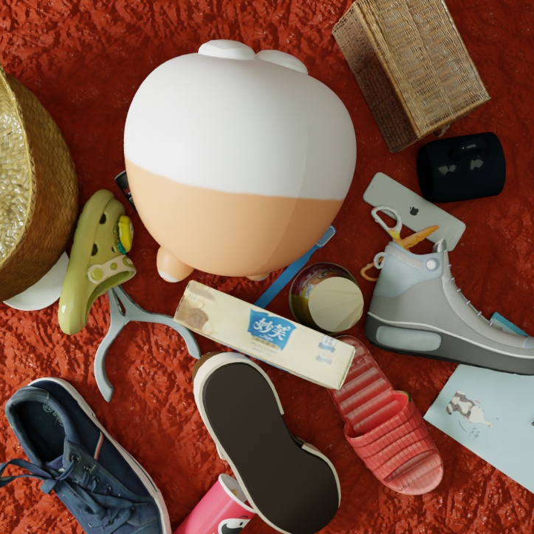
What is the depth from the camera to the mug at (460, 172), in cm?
88.3
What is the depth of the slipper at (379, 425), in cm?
91.2
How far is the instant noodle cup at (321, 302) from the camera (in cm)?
87.6
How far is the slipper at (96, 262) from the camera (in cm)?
84.5
